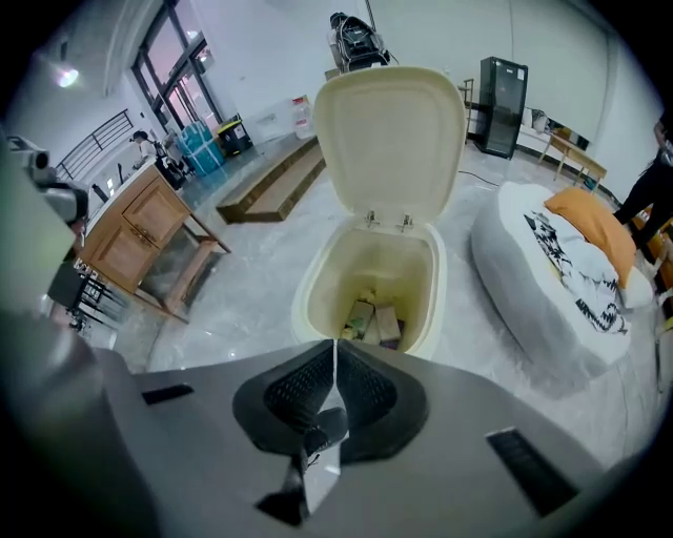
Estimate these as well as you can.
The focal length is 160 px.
Between the bin at (314, 283) and the spot at pixel (393, 222), the distance is 17.9 centimeters.
The depth of the bin at (314, 283) is 26.0 centimeters.
The spot at pixel (282, 254) lies at roughly 88.4 centimeters from the camera.
